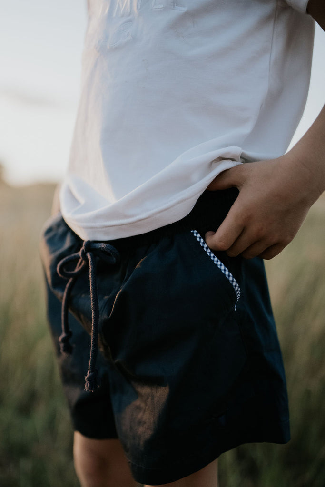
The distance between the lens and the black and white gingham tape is forty-seven centimetres.
